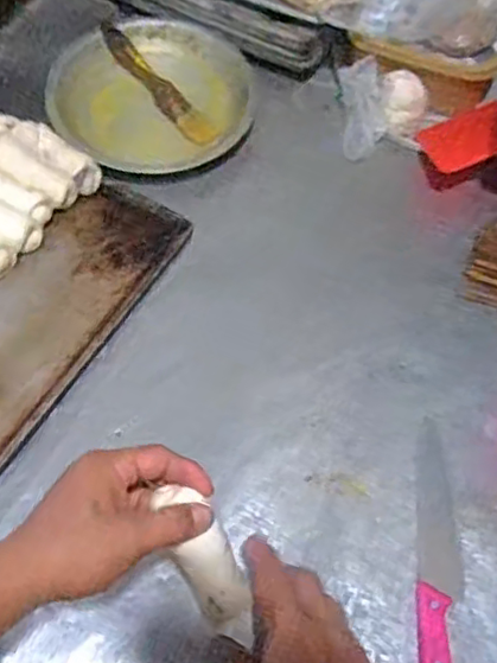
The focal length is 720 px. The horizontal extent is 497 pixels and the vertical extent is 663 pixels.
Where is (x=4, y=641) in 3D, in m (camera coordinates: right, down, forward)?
(-0.184, 0.233, 0.507)

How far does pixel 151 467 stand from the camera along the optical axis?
0.447m

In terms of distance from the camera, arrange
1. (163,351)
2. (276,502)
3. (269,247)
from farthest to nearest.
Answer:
(269,247)
(163,351)
(276,502)

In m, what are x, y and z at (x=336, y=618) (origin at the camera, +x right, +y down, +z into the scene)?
(0.059, 0.192, 0.464)

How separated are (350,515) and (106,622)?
0.221 meters

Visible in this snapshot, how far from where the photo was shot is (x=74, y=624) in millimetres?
523

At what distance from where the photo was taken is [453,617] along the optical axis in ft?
1.821

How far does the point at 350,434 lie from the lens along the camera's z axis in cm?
64.6

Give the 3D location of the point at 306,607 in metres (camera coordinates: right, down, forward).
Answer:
(0.038, 0.180, 0.452)

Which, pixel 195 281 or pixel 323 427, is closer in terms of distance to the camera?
pixel 323 427

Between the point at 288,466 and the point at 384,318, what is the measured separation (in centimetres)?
19.0

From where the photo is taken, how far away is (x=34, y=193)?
70.2cm

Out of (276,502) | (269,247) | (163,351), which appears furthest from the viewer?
(269,247)

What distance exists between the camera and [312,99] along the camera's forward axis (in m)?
0.840

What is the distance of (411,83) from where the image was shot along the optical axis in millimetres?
807

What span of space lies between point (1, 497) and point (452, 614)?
37.5cm

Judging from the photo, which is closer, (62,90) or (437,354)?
(437,354)

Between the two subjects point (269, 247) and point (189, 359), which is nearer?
point (189, 359)

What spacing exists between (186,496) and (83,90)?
51.1 cm

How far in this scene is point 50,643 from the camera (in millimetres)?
512

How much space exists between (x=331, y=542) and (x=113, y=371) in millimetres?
243

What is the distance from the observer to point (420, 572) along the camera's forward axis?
575mm

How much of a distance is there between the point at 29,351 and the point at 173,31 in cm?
41.8
